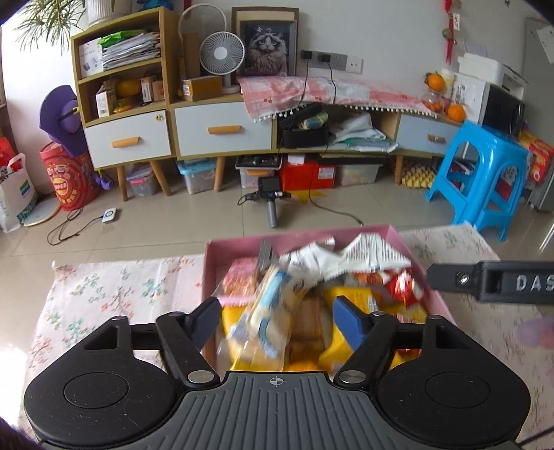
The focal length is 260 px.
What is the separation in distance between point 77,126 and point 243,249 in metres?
1.04

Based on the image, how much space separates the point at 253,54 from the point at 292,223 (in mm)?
766

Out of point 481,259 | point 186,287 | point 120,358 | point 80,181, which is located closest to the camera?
point 120,358

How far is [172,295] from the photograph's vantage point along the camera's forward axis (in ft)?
0.98

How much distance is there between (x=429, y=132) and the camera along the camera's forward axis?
990mm

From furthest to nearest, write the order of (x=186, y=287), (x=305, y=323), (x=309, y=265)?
(x=186, y=287) > (x=309, y=265) > (x=305, y=323)

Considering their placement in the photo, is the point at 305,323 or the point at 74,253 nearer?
the point at 305,323

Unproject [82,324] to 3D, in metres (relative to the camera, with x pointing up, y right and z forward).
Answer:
(-0.111, -0.253, 0.251)

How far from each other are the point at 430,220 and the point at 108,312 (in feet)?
3.83

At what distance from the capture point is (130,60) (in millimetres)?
632

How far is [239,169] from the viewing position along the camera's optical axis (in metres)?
1.04

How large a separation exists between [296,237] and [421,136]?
1.05 m

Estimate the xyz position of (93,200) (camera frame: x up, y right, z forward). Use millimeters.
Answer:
(194, -919, 1044)

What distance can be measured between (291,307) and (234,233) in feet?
2.30

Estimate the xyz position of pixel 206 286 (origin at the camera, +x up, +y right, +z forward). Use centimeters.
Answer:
(-5.1, -7.5, 26.5)

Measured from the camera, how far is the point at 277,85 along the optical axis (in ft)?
2.80

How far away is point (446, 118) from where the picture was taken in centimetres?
98.5

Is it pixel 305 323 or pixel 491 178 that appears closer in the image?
pixel 305 323

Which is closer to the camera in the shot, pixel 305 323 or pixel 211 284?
pixel 305 323

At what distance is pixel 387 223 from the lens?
3.192 feet

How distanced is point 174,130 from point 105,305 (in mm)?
777

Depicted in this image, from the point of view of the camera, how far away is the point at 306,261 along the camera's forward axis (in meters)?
0.28

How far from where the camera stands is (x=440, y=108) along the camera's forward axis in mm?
1049
